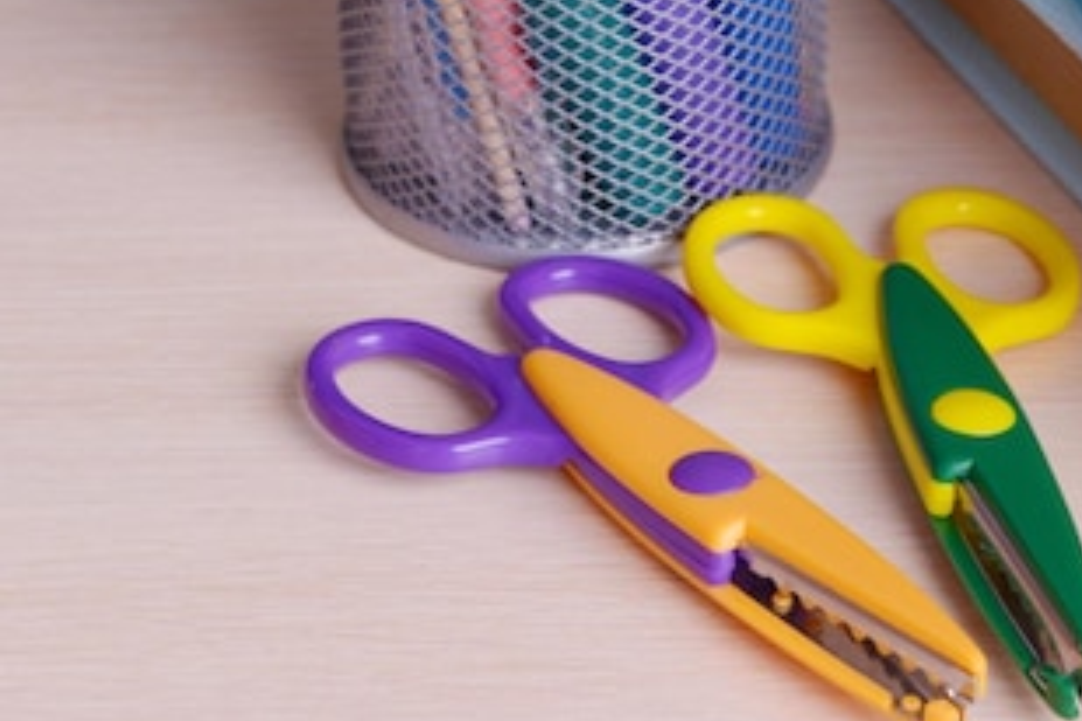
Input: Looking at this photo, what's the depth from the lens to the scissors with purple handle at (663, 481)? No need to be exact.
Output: approximately 28 in
